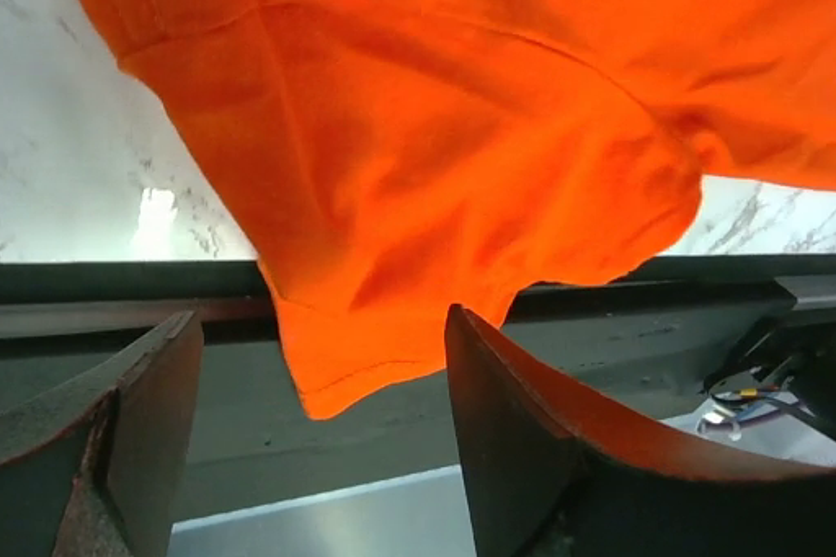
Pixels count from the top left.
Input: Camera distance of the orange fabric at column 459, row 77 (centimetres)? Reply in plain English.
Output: I'd say 16.3 cm.
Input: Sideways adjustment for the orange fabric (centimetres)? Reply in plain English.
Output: Probably 3.6 cm to the right.
